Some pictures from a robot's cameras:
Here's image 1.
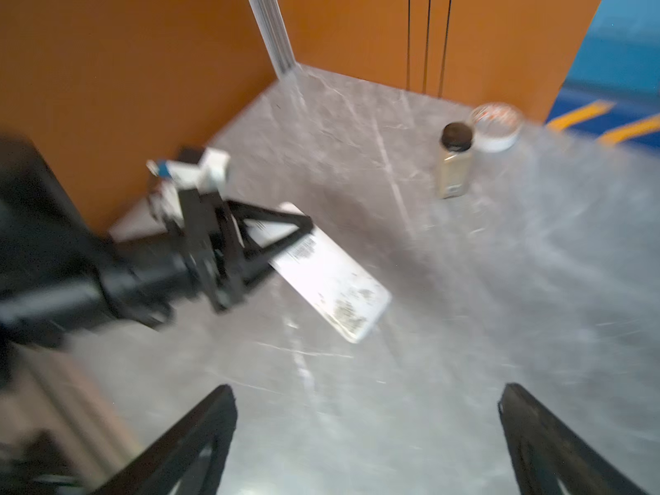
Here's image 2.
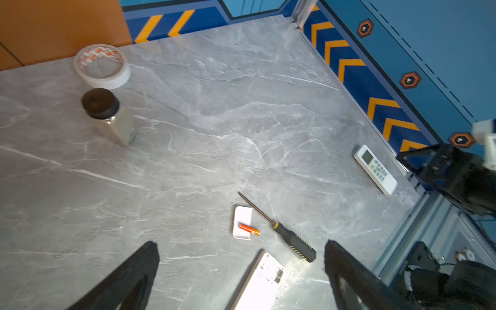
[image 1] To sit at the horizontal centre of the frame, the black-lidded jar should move left.
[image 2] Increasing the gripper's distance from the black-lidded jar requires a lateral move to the right.
